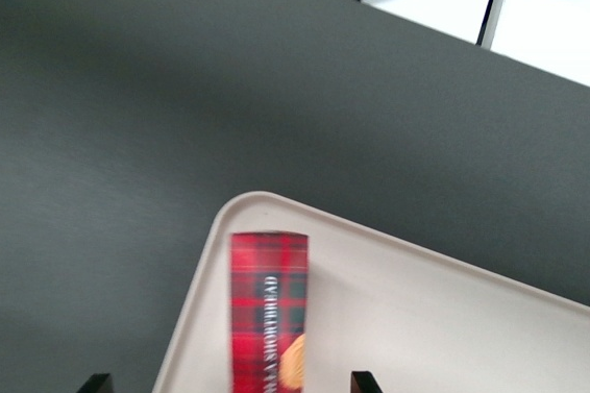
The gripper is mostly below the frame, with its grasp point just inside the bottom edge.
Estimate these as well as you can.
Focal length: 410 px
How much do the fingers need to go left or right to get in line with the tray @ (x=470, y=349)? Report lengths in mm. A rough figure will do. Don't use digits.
Right one hundred seventy-four millimetres
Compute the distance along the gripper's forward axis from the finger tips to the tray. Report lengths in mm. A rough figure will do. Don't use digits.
One hundred thirty-six millimetres
